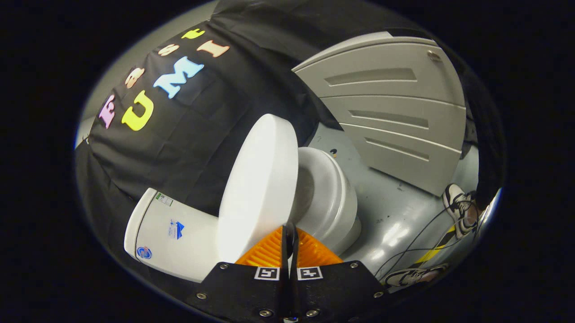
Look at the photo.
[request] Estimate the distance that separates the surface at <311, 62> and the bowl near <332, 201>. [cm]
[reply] 30.4 centimetres
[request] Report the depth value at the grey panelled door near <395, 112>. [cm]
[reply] 20.3 centimetres
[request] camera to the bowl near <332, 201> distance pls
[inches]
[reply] 8.4 inches
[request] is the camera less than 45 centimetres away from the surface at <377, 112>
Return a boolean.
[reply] True
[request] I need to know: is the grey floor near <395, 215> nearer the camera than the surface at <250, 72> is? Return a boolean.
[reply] True
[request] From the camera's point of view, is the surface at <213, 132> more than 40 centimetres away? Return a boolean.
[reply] True
